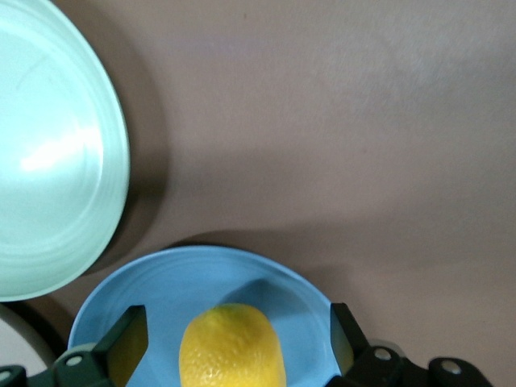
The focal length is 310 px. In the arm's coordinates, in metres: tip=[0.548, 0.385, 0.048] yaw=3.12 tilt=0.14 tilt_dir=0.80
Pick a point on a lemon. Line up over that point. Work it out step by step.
Lemon: pixel (232, 349)
Where the gripper would land: (247, 276)
Error right in the image ~ -0.004 m
Error up in the image ~ -0.022 m
Image right, in the arm's axes = (cos(yaw), sin(yaw)) = (cos(3.12), sin(3.12)) = (-1.000, 0.022)
Image up, in the arm's axes = (-sin(yaw), cos(yaw)) = (-0.022, -1.000)
Move = error right * image right + error up * image up = -0.004 * (-1.000, 0.022) + (-0.022) * (-0.022, -1.000) = (0.004, 0.022) m
New position = tip + move = (0.548, 0.385) + (0.004, 0.022) = (0.552, 0.407) m
Length of the move = sqrt(0.004**2 + 0.022**2) = 0.022 m
Lined up to begin with (within 0.02 m)? 0.022 >= 0.02, so no
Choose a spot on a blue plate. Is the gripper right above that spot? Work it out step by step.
Blue plate: pixel (162, 282)
Where the gripper would land: (247, 276)
Error right in the image ~ -0.058 m
Error up in the image ~ -0.007 m
Image right, in the arm's axes = (cos(yaw), sin(yaw)) = (cos(3.12), sin(3.12)) = (-1.000, 0.022)
Image up, in the arm's axes = (-sin(yaw), cos(yaw)) = (-0.022, -1.000)
Move = error right * image right + error up * image up = -0.058 * (-1.000, 0.022) + (-0.007) * (-0.022, -1.000) = (0.058, 0.006) m
New position = tip + move = (0.548, 0.385) + (0.058, 0.006) = (0.606, 0.391) m
Length of the move = sqrt(0.058**2 + 0.006**2) = 0.058 m
Lined up (within 0.02 m)? 0.058 >= 0.02, so no
